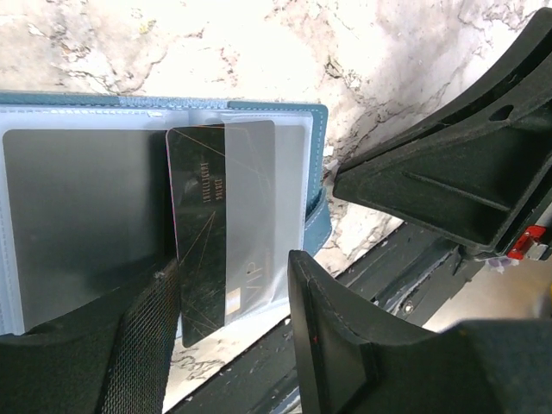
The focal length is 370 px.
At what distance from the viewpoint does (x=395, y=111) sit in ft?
0.753

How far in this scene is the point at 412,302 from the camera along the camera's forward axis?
0.314 m

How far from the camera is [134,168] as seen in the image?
13.8 centimetres

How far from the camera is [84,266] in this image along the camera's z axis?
13.1cm

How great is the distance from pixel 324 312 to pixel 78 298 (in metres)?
0.097

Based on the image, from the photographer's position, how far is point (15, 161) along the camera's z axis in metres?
0.113

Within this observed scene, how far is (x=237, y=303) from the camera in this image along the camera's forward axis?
177 mm

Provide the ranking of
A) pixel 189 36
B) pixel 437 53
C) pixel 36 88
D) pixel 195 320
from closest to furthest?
pixel 36 88, pixel 189 36, pixel 195 320, pixel 437 53

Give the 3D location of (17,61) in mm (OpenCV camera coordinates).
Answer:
(-76, -43, 105)

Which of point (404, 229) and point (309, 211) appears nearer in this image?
point (309, 211)

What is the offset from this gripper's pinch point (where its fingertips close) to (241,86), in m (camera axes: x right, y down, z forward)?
(0.002, -0.071, 0.008)

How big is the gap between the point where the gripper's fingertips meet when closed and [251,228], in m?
0.024

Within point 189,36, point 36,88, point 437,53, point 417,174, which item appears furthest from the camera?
point 437,53

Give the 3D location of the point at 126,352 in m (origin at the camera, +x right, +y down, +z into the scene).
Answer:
(-0.031, 0.030, 0.076)

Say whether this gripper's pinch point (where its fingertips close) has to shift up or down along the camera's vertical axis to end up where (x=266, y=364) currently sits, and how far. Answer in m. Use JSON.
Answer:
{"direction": "down", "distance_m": 0.074}

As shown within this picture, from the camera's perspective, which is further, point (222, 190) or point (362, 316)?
point (222, 190)

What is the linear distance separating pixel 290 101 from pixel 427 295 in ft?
0.774

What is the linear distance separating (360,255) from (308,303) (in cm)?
15.9

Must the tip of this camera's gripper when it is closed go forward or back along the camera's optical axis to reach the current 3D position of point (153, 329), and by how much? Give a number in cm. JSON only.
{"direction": "back", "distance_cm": 5.3}

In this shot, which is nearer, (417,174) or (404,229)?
(417,174)

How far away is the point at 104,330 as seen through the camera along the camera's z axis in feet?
0.227

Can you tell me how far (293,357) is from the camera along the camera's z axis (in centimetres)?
23.7

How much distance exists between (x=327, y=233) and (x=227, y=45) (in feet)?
0.379

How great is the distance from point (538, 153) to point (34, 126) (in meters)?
0.195

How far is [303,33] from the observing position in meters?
0.169

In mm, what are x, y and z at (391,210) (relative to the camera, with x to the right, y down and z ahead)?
(59, 2, 196)
